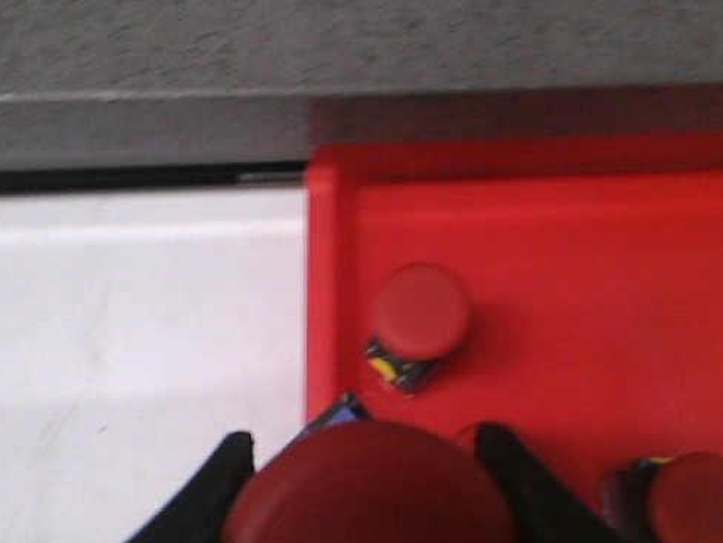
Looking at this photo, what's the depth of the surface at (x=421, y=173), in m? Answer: About 0.362 meters from the camera.
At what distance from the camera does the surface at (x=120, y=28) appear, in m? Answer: 0.297 meters.
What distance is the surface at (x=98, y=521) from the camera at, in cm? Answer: The depth is 32.0 centimeters.
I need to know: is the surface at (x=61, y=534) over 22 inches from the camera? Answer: no
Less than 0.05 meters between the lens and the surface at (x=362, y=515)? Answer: no
